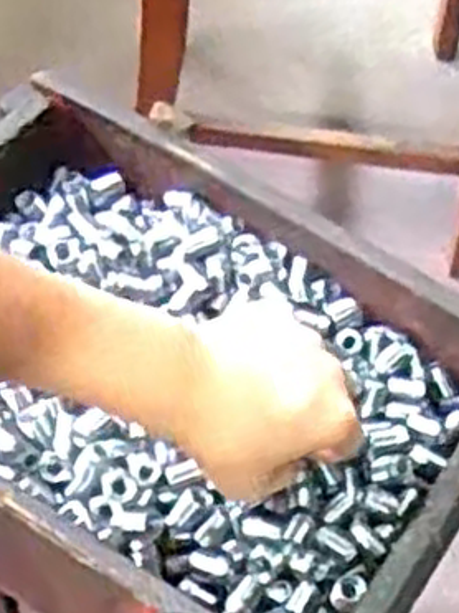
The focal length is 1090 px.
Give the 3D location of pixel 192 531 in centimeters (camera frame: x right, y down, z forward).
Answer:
(-1.8, 11.1, 53.3)

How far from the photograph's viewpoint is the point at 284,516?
0.537m

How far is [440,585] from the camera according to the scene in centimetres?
106.4

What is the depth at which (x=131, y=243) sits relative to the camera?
2.055 feet

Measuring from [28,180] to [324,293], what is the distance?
0.192 metres

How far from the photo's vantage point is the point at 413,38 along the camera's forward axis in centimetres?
148.6

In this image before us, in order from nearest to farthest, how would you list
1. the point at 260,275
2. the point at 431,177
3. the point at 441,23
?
the point at 260,275
the point at 431,177
the point at 441,23

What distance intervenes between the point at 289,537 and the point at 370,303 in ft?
0.500

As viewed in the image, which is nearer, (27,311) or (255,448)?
(27,311)

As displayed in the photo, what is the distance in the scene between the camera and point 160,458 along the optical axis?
54.1 centimetres

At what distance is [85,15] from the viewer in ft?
5.838

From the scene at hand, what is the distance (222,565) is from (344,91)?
3.625 feet

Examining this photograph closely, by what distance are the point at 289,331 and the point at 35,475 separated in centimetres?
15.1

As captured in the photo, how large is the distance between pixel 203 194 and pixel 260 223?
0.043m

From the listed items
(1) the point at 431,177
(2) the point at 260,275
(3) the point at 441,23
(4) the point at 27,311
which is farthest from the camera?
(3) the point at 441,23

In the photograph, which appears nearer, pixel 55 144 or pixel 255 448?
pixel 255 448

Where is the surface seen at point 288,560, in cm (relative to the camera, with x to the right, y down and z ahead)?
(2.9, 12.7, 53.4)

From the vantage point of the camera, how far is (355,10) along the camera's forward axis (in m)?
1.500

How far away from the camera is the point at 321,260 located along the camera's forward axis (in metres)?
0.629

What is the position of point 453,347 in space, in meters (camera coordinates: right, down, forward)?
(0.125, 0.023, 0.605)

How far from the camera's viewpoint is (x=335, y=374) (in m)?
0.491

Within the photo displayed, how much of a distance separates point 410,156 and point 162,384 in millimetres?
793
